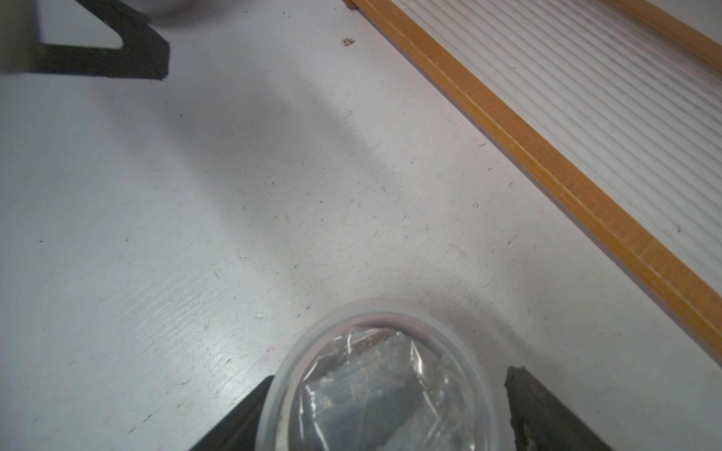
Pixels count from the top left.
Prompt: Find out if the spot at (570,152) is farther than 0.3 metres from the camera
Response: No.

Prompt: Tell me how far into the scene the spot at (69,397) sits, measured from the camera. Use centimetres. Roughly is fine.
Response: About 14 centimetres.

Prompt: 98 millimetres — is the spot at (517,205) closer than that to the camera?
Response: No.

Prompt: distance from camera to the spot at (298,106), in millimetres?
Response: About 201 millimetres.

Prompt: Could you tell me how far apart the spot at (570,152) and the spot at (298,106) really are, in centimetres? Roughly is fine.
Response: About 19 centimetres.

